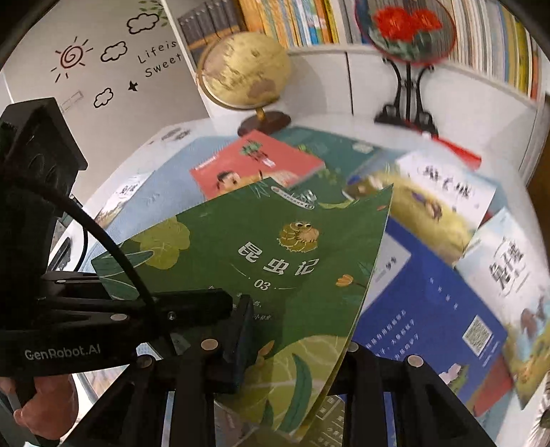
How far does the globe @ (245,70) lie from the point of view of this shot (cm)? 34.0 centimetres
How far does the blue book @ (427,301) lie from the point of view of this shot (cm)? 15.5 centimetres
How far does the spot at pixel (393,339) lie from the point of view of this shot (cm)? 14.4 centimetres
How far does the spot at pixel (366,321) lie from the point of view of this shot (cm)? 16.2 centimetres
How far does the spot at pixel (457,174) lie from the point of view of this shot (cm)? 26.0 centimetres
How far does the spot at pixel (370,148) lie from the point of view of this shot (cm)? 34.4 centimetres
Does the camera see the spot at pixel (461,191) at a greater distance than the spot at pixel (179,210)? No
